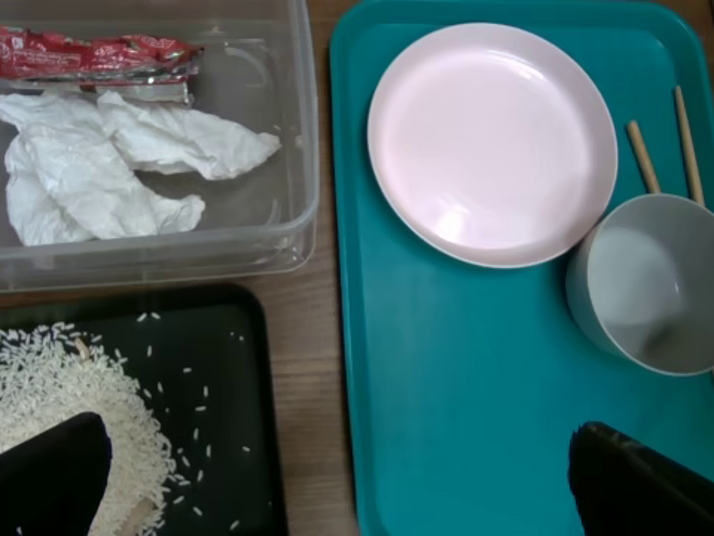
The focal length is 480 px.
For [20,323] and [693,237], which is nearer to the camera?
[20,323]

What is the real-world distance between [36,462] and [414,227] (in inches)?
11.25

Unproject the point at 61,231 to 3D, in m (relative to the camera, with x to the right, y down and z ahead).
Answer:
(-0.182, -0.022, 0.290)

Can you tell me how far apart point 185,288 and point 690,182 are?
39.5 cm

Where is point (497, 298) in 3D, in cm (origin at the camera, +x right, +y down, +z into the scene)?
(10.1, 2.2, 35.4)

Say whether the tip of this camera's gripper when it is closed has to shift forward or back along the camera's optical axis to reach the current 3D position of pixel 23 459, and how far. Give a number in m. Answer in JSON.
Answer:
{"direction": "back", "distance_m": 0.025}

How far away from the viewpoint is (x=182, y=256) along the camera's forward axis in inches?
11.60

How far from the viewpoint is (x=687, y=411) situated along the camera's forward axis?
358 mm

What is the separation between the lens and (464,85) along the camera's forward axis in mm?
376

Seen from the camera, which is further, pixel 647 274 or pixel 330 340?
pixel 647 274

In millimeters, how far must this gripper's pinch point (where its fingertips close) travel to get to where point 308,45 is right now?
221

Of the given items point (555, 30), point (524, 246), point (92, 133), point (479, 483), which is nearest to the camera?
point (92, 133)

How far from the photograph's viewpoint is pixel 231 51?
35.4 centimetres

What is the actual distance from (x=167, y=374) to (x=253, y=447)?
0.074 metres

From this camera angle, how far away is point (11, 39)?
285 millimetres

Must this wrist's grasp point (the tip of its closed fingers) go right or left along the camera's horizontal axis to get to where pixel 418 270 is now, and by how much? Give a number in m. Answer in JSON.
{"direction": "right", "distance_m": 0.048}

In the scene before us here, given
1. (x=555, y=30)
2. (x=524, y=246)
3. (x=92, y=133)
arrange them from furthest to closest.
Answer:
1. (x=555, y=30)
2. (x=524, y=246)
3. (x=92, y=133)

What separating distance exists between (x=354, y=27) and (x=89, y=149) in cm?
21.2

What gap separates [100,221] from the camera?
276 millimetres

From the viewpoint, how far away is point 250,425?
31.5 centimetres

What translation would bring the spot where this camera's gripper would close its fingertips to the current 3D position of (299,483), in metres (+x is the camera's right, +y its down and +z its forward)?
(-0.034, 0.107, 0.220)

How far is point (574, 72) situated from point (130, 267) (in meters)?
0.352

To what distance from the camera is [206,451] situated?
12.13 inches

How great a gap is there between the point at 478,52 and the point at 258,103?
0.174 meters

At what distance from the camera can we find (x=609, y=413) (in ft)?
1.148

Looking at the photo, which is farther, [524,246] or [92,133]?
[524,246]

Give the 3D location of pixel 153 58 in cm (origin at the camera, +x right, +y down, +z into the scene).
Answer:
(-13.0, -13.4, 30.4)
